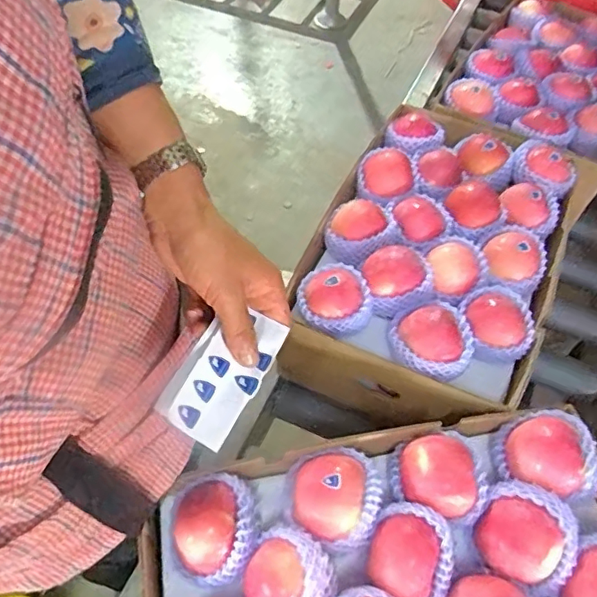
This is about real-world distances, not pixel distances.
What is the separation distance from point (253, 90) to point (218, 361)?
184.3 centimetres

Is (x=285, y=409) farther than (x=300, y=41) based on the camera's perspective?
No

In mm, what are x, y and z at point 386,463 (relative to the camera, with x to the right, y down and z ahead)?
(98, 184, 600)

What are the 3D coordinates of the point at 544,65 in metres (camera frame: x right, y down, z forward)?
(0.452, -0.428, 0.994)

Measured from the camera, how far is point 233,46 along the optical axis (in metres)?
2.139

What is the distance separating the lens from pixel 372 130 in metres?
1.839

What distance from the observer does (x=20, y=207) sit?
19.1 cm

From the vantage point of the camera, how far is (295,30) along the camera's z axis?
7.276ft

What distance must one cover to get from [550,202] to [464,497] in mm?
481

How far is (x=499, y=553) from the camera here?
20.72 inches

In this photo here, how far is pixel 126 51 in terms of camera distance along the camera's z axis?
33.1cm

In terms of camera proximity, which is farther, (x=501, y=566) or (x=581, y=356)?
(x=581, y=356)

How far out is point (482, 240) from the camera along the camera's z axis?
30.08 inches

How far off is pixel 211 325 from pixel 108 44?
0.187m

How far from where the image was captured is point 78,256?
23.4 cm

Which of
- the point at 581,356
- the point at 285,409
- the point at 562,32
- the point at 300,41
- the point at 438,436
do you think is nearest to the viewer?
the point at 438,436

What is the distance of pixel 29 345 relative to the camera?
0.218 meters

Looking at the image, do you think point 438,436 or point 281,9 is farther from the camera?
point 281,9

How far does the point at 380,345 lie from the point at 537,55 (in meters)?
0.680

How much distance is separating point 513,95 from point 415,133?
0.818 ft

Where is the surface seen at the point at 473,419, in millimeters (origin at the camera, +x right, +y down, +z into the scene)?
(201, 139, 620)

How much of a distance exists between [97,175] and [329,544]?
0.426 m

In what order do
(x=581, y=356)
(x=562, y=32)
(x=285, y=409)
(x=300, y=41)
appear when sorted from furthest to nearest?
(x=300, y=41), (x=562, y=32), (x=581, y=356), (x=285, y=409)
